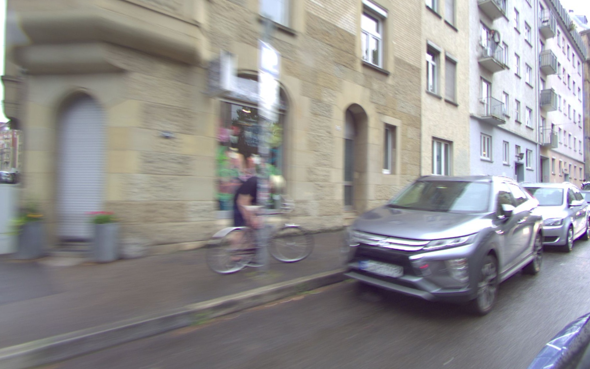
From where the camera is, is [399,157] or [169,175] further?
[399,157]

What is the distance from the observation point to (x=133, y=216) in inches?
221

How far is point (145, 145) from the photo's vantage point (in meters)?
5.76

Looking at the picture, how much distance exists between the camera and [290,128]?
8.06 m

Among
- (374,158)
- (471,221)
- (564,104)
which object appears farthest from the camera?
(564,104)

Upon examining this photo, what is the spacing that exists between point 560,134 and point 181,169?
1120 inches

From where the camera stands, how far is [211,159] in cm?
659

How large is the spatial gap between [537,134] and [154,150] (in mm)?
25421

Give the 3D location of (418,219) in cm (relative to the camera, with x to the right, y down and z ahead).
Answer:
(149, 41, 396)

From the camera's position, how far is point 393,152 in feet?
36.7

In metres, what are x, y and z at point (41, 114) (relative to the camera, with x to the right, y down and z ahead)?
(-4.47, -1.18, 5.75)

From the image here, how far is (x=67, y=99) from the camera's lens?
5894 millimetres

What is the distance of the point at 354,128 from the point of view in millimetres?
10390

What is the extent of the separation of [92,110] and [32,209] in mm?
1908

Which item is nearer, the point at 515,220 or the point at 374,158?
the point at 515,220

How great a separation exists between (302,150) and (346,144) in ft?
8.47

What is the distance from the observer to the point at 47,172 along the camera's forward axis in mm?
5765

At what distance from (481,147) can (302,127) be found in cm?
1181

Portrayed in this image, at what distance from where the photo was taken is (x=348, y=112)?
33.6 ft

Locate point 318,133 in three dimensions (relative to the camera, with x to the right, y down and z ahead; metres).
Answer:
(0.61, -1.29, 8.55)

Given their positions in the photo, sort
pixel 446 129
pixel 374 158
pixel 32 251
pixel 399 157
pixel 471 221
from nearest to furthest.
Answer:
pixel 471 221
pixel 32 251
pixel 374 158
pixel 399 157
pixel 446 129

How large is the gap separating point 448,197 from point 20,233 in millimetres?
7229

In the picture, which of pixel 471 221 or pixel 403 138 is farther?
pixel 403 138
